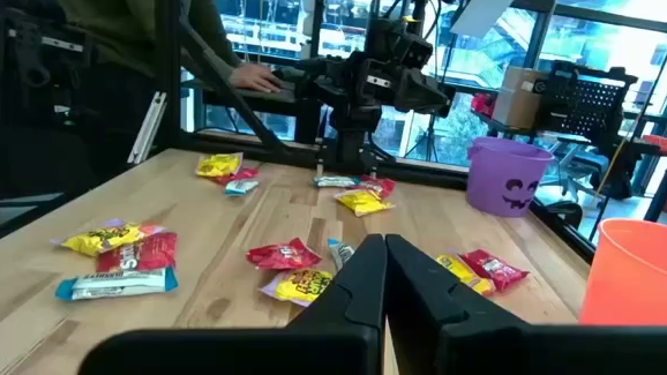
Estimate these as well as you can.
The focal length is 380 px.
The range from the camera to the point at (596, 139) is 233.3 centimeters.
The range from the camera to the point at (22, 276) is 35.9 centimeters.
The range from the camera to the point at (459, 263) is 45.7 centimeters.
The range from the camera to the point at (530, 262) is 50.9 centimeters.
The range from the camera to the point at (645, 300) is 28.4 centimeters.
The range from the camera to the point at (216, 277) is 39.4 centimeters.
